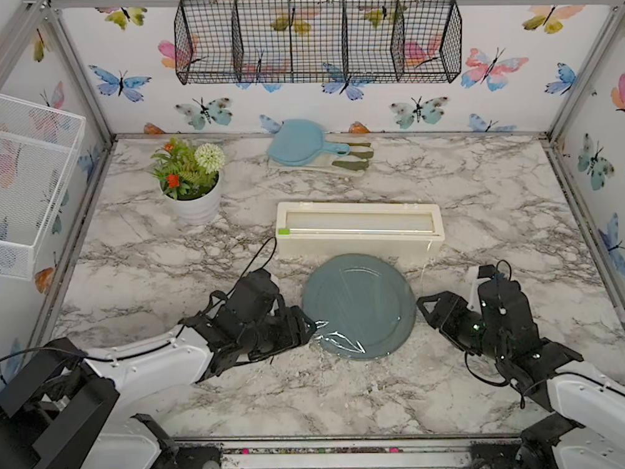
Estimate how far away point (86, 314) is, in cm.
93.6
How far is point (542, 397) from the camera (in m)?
0.616
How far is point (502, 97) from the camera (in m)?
1.175
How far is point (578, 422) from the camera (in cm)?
57.8
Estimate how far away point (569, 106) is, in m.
1.174
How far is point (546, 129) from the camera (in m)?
1.252
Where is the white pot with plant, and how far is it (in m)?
(189, 178), 0.949 m
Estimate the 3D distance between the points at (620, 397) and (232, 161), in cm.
89.7
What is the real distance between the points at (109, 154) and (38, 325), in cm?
45.2
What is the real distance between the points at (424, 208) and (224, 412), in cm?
54.9
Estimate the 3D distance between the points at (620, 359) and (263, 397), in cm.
65.9
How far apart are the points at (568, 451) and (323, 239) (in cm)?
51.1
